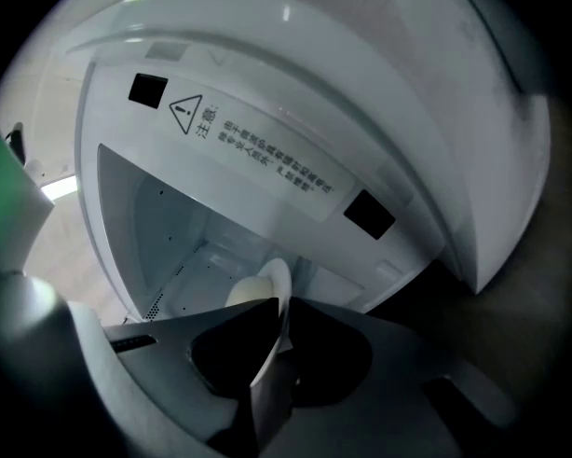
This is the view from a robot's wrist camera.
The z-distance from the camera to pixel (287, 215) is 0.051 m.
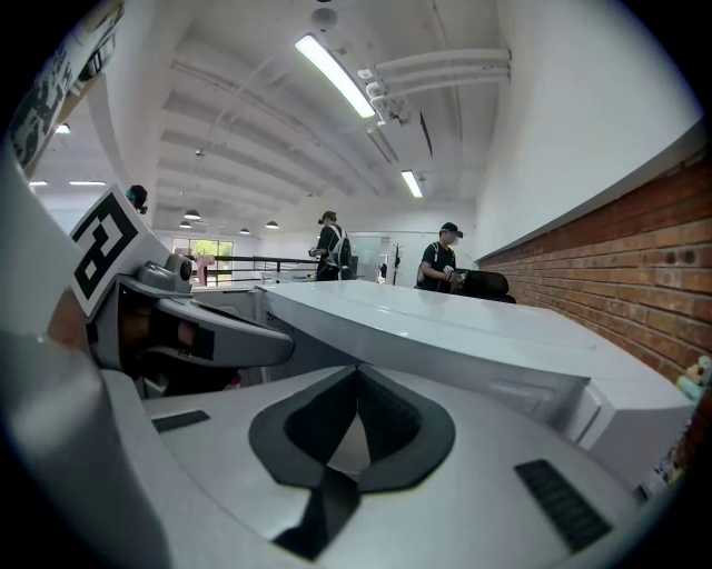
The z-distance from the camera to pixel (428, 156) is 2.171 m.
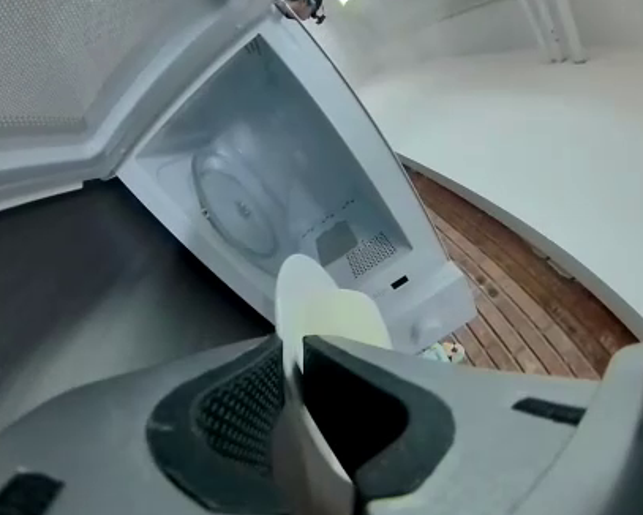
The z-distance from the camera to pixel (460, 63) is 1.877 m.
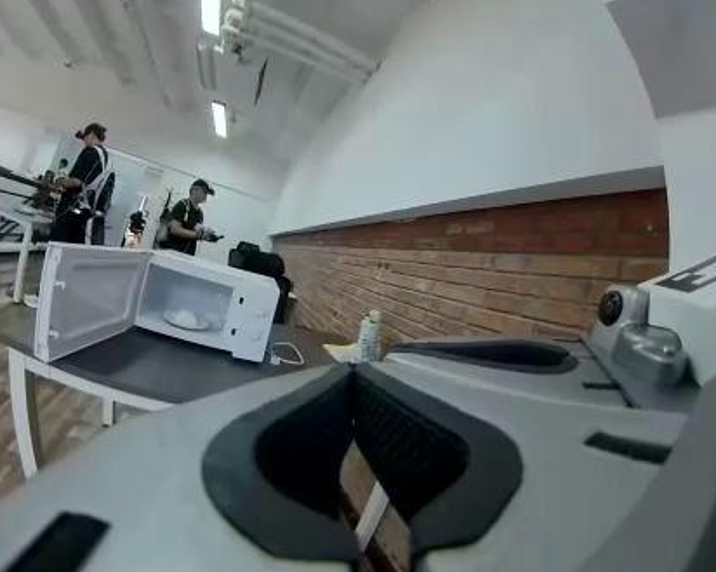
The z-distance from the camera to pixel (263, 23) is 1.350 m.
